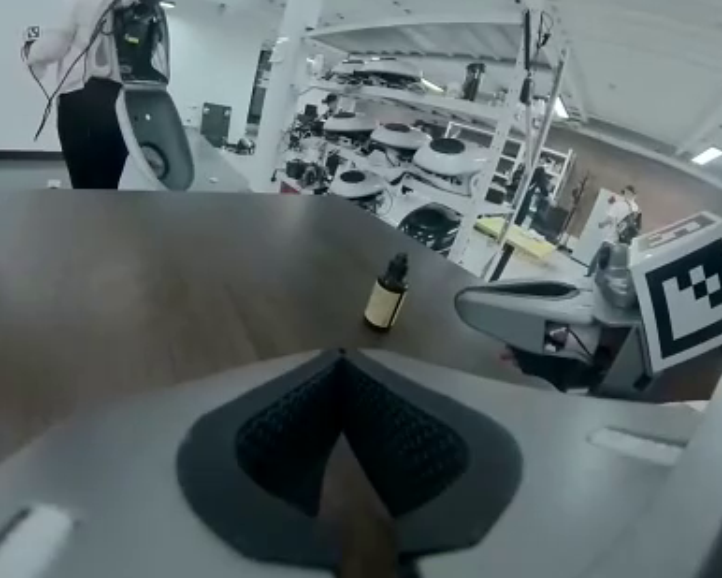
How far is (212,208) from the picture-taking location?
39.6cm

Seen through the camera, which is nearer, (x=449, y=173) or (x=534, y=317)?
(x=534, y=317)

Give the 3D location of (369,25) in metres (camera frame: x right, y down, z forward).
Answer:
(0.081, -1.562, 1.229)

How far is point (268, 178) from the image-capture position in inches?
92.03

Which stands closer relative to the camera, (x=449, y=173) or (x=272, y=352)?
(x=272, y=352)

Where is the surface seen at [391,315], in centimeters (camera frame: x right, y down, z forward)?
(3.0, 2.6, 27.9)

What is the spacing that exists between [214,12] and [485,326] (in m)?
5.910

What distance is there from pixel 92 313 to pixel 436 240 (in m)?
1.334

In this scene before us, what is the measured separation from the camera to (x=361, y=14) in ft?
9.193

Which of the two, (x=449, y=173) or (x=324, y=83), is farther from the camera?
(x=324, y=83)

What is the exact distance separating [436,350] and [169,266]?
284 millimetres

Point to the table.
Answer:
(27, 285)

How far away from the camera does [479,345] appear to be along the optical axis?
31.3cm

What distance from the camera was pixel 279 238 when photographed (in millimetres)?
388

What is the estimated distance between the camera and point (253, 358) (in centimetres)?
21.4

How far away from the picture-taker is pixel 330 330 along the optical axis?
26.9 centimetres

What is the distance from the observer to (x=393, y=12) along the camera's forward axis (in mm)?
2503

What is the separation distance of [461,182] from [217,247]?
122.4 centimetres
